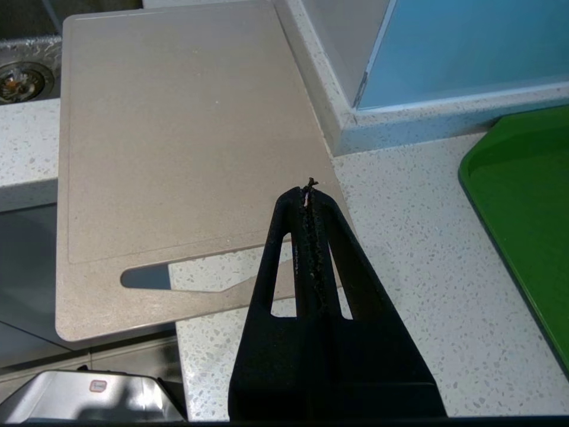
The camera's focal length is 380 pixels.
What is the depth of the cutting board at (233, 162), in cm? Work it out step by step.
True span ≈ 24.7 cm
Opposite edges: (59, 179), (330, 154)
Apparent span = √((330 − 59)² + (179 − 154)²) = 272 px
Distance from the camera = focal length × true span / apparent span = 380 × 24.7 / 272 = 34.5 cm
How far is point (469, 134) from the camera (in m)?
0.41
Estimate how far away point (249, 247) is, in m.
0.32
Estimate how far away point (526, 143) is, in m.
0.39
